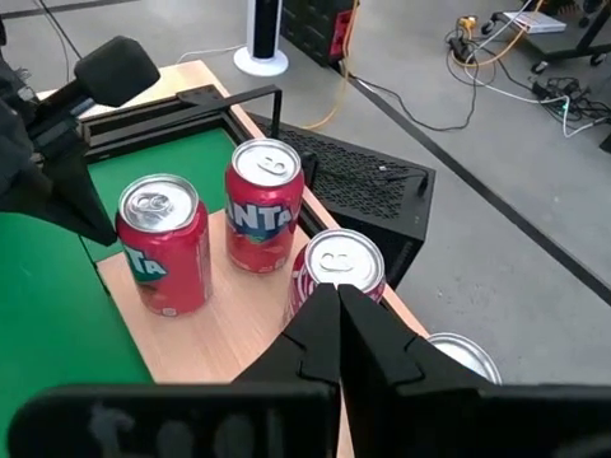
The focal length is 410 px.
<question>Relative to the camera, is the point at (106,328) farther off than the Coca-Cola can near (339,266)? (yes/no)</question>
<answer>Yes.</answer>
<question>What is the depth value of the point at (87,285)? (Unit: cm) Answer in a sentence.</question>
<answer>The depth of the point at (87,285) is 42.0 centimeters.</answer>
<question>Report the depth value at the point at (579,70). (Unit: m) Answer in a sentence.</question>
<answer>The estimated depth of the point at (579,70) from the camera is 2.776 meters.</answer>
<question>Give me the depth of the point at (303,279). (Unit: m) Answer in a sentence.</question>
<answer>The distance between the lens and the point at (303,279) is 0.283 meters.</answer>
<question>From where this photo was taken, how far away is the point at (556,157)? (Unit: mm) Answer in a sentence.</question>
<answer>In this image, the depth of the point at (556,157) is roughly 2104 millimeters.</answer>
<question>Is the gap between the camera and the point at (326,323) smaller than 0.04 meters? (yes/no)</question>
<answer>No.</answer>
